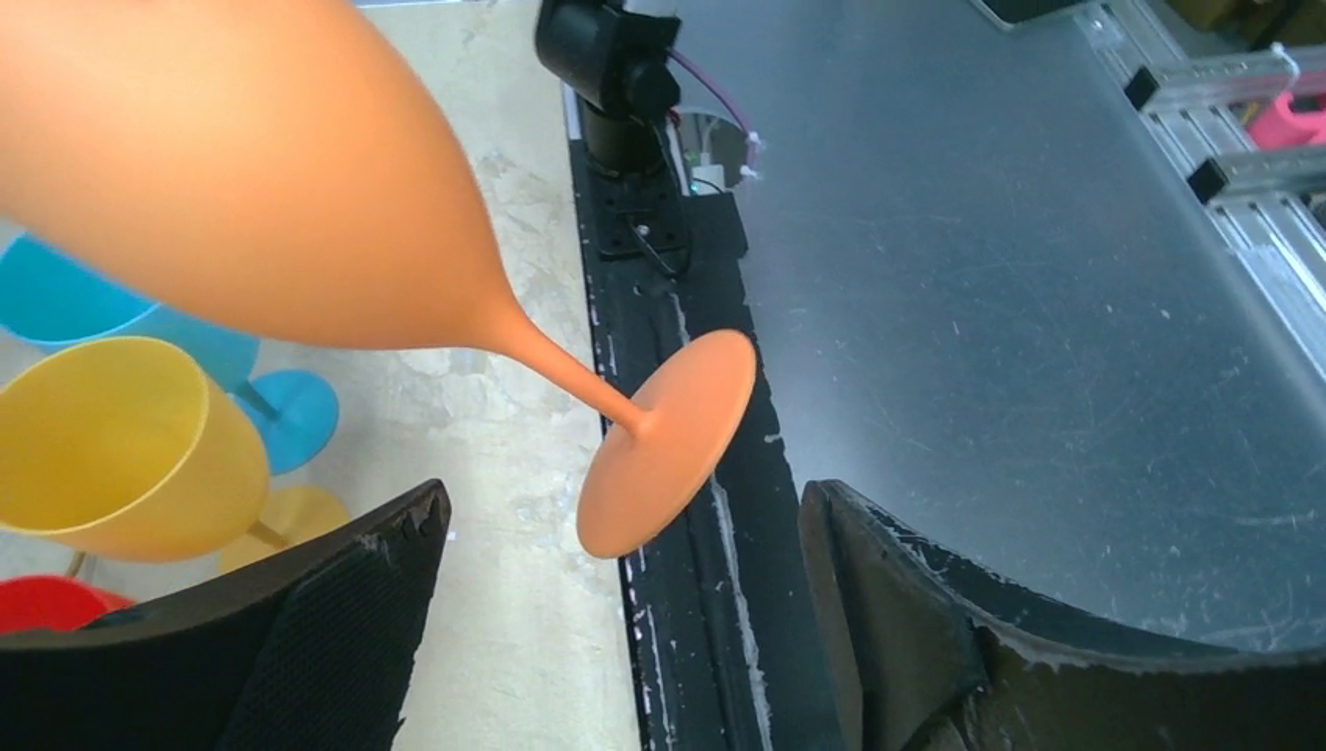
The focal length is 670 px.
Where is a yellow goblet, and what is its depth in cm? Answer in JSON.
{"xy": [130, 446], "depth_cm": 30.5}
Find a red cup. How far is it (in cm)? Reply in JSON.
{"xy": [52, 603], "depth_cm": 23.7}
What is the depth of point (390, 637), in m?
0.116
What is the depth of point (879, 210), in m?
0.529
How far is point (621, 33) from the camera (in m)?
0.402
